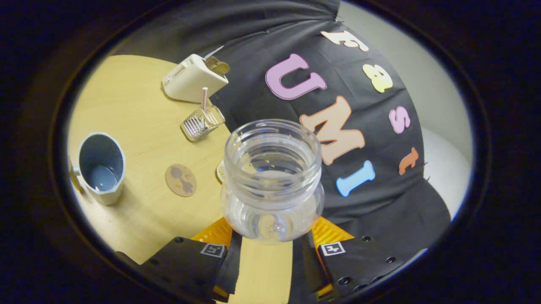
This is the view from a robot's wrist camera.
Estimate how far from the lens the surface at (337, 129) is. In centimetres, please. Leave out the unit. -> 67.9
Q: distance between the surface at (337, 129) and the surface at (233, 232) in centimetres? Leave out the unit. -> 73.7
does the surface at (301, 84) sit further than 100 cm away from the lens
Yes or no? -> no
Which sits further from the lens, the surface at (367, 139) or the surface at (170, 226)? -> surface at (367, 139)
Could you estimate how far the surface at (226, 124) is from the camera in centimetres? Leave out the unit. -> 74.0
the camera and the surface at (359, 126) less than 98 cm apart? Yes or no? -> yes
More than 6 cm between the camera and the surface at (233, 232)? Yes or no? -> yes
